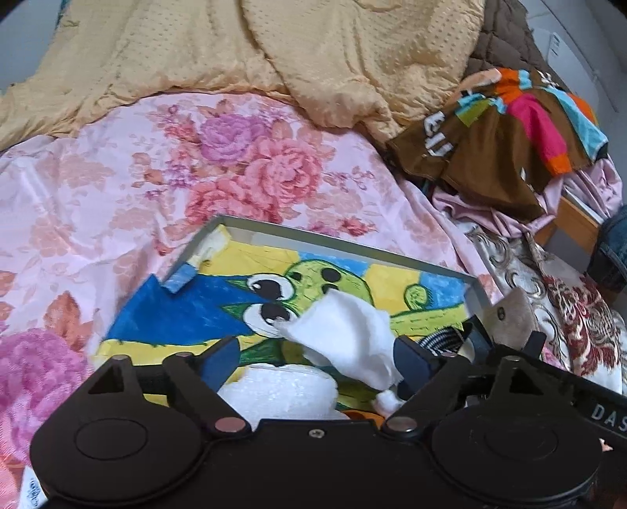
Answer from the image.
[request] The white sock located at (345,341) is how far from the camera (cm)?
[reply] In this image, the depth of the white sock located at (345,341) is roughly 19.3 centimetres.
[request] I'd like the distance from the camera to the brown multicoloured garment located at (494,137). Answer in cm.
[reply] In camera coordinates, the brown multicoloured garment located at (494,137) has a depth of 41.6 centimetres.
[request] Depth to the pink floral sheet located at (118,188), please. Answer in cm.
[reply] The estimated depth of the pink floral sheet located at (118,188) from the camera is 33.2 centimetres.
